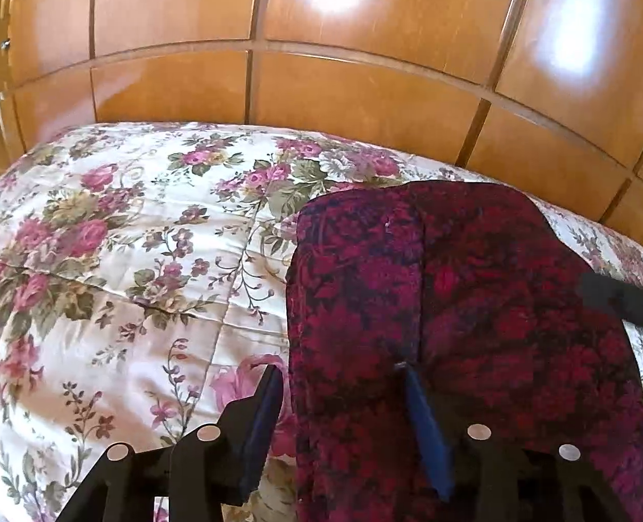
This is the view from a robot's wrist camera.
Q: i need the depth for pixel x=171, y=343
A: 207 mm
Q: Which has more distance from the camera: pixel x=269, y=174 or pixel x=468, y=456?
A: pixel x=269, y=174
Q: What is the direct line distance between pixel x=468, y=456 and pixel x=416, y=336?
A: 73 mm
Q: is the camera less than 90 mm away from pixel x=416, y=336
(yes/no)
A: no
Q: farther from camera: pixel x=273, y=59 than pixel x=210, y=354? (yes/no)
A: yes
